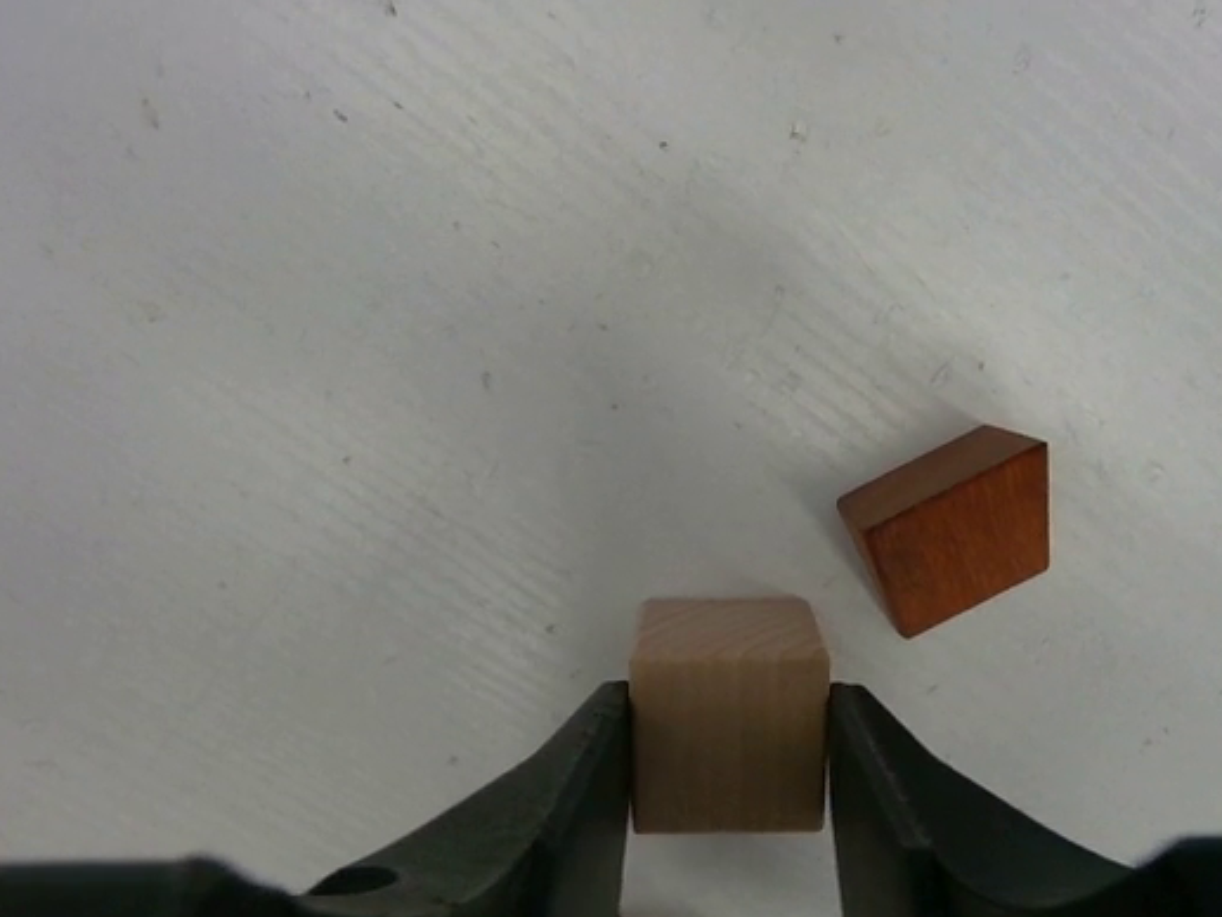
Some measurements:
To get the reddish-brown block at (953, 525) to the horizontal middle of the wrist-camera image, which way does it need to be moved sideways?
Left.

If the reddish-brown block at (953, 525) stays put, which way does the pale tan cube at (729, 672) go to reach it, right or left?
Right.

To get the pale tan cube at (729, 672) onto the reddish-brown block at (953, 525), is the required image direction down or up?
Up.

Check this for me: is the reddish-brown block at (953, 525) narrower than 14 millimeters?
No.

